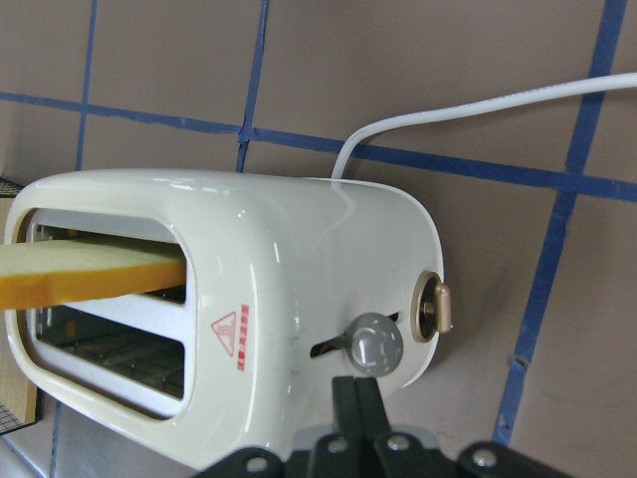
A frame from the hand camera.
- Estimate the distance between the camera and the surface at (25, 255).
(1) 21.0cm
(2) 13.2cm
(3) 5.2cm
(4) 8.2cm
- 1
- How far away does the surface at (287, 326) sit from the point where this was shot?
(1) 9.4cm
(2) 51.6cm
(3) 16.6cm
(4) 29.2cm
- 3
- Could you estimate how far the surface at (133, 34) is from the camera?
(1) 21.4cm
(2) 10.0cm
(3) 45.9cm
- 3
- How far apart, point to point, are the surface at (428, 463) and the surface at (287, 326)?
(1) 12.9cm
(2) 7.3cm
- 2
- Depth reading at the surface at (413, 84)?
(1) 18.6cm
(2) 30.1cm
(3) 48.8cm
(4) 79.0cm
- 2
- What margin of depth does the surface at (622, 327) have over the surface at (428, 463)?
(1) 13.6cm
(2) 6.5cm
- 1
